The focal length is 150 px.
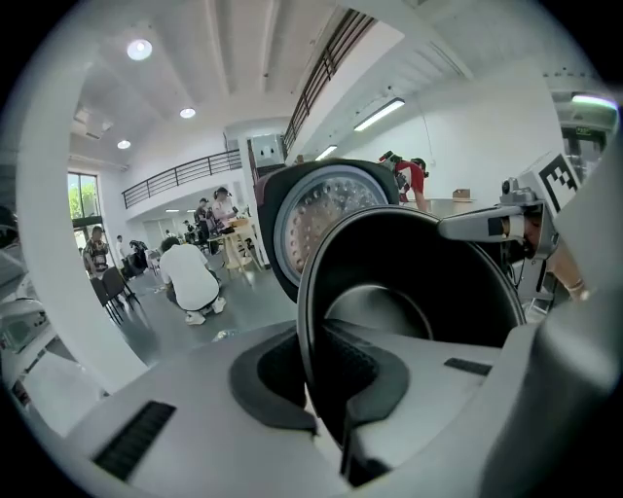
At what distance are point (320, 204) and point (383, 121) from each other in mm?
3629

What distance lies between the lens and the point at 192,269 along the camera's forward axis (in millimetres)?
1176

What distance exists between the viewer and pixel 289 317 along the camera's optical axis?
1.294 m

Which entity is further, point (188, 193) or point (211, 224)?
point (188, 193)

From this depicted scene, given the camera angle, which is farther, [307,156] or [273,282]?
[307,156]

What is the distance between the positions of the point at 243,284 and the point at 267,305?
2.283 feet

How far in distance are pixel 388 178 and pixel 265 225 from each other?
23.0 cm

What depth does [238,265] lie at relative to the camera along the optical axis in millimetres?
2217

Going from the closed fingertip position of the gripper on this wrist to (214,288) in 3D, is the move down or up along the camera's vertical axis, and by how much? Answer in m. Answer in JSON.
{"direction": "down", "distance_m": 0.341}

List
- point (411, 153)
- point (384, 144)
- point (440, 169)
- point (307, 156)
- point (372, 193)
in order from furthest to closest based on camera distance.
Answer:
point (307, 156), point (384, 144), point (411, 153), point (440, 169), point (372, 193)

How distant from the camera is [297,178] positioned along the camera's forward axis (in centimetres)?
19.4

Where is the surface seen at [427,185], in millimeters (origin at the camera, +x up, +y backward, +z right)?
(1085, -2008, 1983)

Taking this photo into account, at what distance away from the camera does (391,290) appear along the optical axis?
6.75 inches

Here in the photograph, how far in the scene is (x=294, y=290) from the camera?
249 millimetres

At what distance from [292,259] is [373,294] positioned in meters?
0.134

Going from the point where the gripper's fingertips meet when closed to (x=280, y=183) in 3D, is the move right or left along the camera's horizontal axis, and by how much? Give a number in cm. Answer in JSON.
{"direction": "left", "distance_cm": 5.0}

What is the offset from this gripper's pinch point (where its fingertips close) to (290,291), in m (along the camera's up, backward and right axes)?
(-0.020, -0.136, -0.044)

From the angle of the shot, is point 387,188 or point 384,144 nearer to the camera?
point 387,188

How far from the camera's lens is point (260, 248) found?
7.275ft

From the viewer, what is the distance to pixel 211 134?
13.502 ft

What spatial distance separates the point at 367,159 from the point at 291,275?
12.786 feet

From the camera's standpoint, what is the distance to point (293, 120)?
357.1 cm

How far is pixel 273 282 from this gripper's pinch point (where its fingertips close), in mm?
1921

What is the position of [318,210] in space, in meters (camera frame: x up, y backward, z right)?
(0.061, -0.229, 0.011)

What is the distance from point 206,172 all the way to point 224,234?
462.4 cm

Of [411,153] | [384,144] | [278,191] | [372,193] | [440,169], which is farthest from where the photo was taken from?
[384,144]

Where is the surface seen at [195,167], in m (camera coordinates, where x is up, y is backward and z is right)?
(3.055, -4.257, -4.381)
